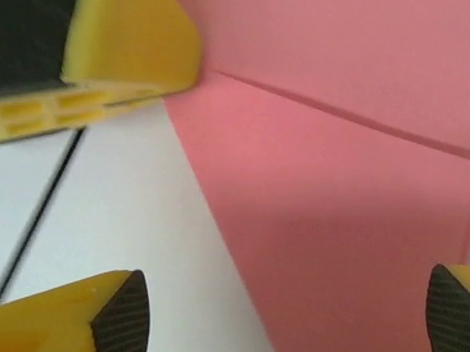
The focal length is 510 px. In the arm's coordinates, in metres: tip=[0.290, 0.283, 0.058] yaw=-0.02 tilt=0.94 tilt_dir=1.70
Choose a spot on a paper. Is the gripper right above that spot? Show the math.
Paper: pixel (367, 52)
Where the gripper would land: (324, 314)
Offset right in the image ~ 0.018 m
Offset up in the image ~ 0.077 m
Image right, in the arm's axes = (cos(yaw), sin(yaw)) = (cos(-0.02), sin(-0.02)) = (1.000, -0.020)
Image up, in the arm's axes = (-sin(yaw), cos(yaw)) = (0.020, 1.000)
Move = offset right * image right + offset up * image up = 0.018 * (1.000, -0.020) + 0.077 * (0.020, 1.000) = (0.020, 0.077) m
Goal = tip + move = (0.290, 0.283) + (0.020, 0.077) = (0.310, 0.360) m
Length of the move = sqrt(0.020**2 + 0.077**2) = 0.080 m
Lined up (within 0.02 m)? 0.080 >= 0.02, so no
